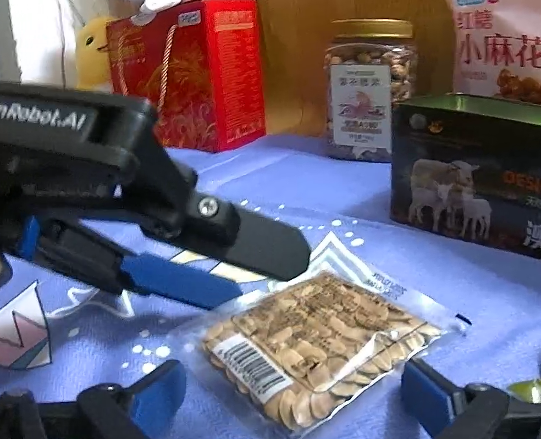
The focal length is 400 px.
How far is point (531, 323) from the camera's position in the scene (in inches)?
6.43

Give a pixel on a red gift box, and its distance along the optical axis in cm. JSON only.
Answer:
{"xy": [187, 70], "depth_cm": 47.8}

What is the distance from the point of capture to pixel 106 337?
194 mm

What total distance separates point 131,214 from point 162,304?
122 mm

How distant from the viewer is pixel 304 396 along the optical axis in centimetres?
13.4

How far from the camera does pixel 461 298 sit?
18.9 cm

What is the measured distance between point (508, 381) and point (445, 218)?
0.13 m

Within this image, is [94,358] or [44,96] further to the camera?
[94,358]

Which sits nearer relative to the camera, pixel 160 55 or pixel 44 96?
pixel 44 96

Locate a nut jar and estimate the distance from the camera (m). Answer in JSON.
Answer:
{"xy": [367, 85], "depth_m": 0.398}

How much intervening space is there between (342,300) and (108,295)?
0.449 ft

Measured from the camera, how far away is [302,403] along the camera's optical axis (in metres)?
0.13

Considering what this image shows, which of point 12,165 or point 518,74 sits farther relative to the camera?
point 518,74

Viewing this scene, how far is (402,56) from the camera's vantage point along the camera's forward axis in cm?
38.7

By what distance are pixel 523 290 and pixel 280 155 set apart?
31.3 centimetres

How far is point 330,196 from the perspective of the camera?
1.083 feet

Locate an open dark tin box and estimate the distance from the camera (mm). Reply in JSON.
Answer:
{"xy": [538, 202], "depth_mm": 200}

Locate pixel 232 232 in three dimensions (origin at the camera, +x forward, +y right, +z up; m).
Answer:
(0.119, -0.011, -0.004)

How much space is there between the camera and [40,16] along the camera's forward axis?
0.70m

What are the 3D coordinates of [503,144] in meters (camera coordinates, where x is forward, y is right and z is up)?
(0.208, 0.133, 0.047)
